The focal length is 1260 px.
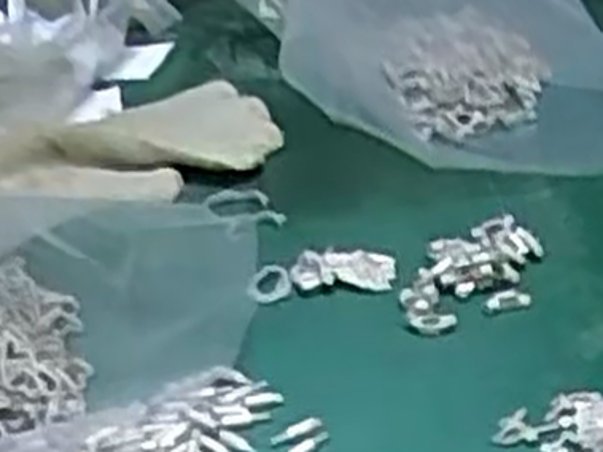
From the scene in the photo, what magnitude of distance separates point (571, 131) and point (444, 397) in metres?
0.19

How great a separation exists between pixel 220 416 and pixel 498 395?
10.8cm

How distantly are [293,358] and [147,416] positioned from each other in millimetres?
63

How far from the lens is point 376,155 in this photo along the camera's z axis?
2.103 feet

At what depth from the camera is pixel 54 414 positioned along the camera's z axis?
0.52 m

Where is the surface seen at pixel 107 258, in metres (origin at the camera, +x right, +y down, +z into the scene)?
(-0.087, 0.015, 0.587)

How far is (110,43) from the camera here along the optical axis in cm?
87.0

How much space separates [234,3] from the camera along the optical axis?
34.15 inches

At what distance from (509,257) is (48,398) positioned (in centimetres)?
20.3

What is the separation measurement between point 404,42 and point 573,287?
23.1 centimetres

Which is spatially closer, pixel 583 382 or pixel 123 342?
pixel 583 382

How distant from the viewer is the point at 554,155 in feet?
2.02

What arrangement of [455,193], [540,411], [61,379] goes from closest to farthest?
[540,411] < [61,379] < [455,193]

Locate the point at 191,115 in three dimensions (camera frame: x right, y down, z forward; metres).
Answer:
(-0.062, -0.063, 0.737)

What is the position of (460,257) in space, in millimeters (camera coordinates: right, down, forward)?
(70, 14, 555)

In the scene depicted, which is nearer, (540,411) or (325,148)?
(540,411)

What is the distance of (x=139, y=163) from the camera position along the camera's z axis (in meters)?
0.69

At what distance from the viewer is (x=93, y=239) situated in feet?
1.94

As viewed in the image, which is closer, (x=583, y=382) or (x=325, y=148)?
(x=583, y=382)

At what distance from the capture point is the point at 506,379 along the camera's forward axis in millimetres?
485

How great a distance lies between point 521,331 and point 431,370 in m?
0.04

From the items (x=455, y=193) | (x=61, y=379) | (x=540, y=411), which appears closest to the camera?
(x=540, y=411)

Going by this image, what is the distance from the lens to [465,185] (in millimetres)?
627
